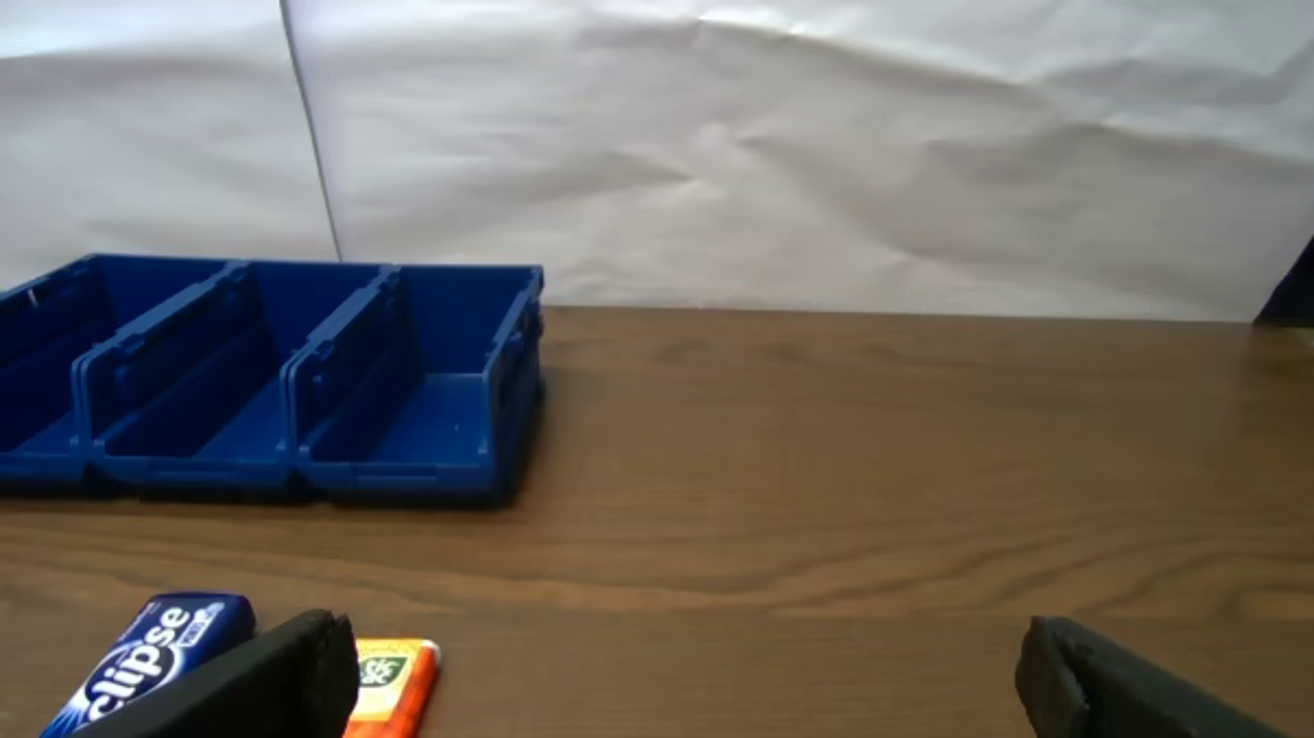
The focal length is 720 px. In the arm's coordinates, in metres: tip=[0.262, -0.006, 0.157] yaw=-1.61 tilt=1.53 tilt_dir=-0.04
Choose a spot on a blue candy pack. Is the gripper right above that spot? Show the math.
Blue candy pack: pixel (190, 625)
Where the gripper would land: below the image
Error right in the image ≈ -0.192 m
Error up in the image ≈ 0.118 m
Image right, in the arm's axes = (cos(yaw), sin(yaw)) = (cos(-1.61), sin(-1.61)) = (-0.039, -0.999)
Image up, in the arm's axes = (-sin(yaw), cos(yaw)) = (0.999, -0.039)
Move = error right * image right + error up * image up = -0.192 * (-0.039, -0.999) + 0.118 * (0.999, -0.039) = (0.125, 0.187) m
Goal = tip + move = (0.262, -0.006) + (0.125, 0.187) = (0.387, 0.181) m
Distance to move = sqrt(0.125^2 + 0.187^2) = 0.225 m
Lined up (within 0.02 m)? 0.225 >= 0.02, so no
